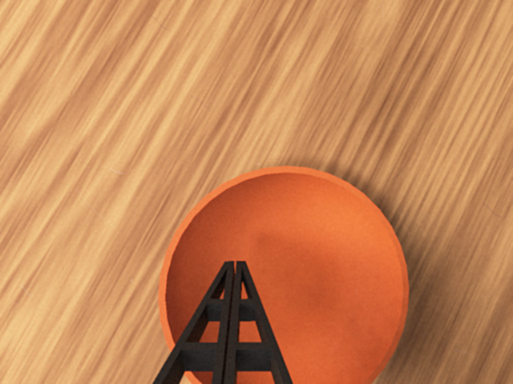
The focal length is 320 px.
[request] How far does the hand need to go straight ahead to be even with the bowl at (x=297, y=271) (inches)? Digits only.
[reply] 1.1
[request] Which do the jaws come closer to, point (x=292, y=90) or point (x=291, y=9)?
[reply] point (x=292, y=90)
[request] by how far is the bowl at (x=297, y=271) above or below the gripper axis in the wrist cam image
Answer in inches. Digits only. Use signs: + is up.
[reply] -1.0
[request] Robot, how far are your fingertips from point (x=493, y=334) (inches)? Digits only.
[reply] 6.5
